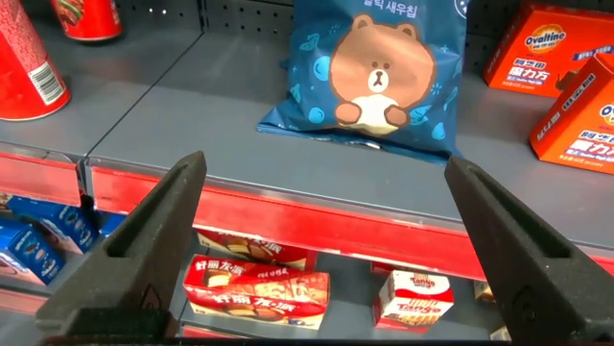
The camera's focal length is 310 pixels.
Tell me if the shelf at pixel column 288, row 143 is beyond 20 centimetres from the camera. Answer yes or no.
yes
Say the depth of the point at column 594, row 89. In centimeters, please.
~26.6 centimetres
Where along the depth axis is the point at column 515, row 110, counting from the camera (centimeters)?
~38.8 centimetres
is the point at column 580, row 300 more distant from the lens than the point at column 132, row 160
Answer yes or no.
no
